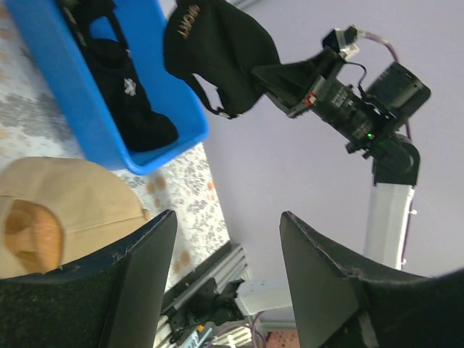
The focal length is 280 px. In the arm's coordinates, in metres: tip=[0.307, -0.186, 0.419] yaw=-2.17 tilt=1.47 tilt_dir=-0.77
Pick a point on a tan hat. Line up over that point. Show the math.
Tan hat: pixel (71, 199)
Spot straight below the gripper: (15, 257)
Error right in the image ≈ 0.015 m
Error up in the image ≈ 0.054 m
Image right, in the arm's axes = (cos(yaw), sin(yaw)) = (cos(-2.17), sin(-2.17)) = (-0.564, -0.826)
Image up, in the arm's axes = (-sin(yaw), cos(yaw)) = (0.826, -0.564)
Move = error right * image right + error up * image up = 0.015 * (-0.564, -0.826) + 0.054 * (0.826, -0.564) = (0.036, -0.043) m
Goal = tip + move = (0.307, -0.186) + (0.036, -0.043) = (0.343, -0.229) m
Distance to move = sqrt(0.036^2 + (-0.043)^2) = 0.056 m
Lined up to begin with (within 0.02 m)? 0.056 >= 0.02, so no
